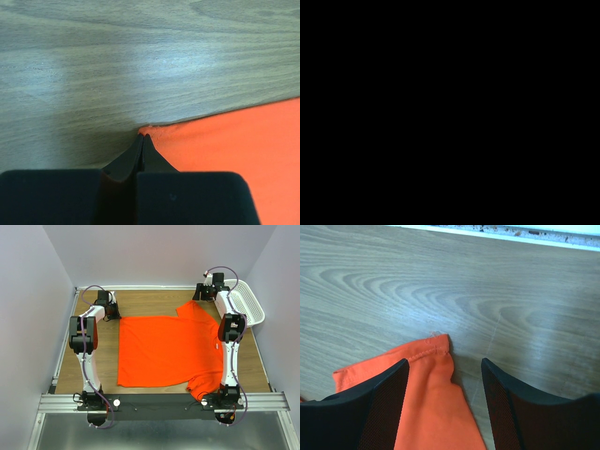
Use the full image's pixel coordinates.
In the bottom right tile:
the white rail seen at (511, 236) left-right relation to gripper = Right
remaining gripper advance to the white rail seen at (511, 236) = 8.7 cm
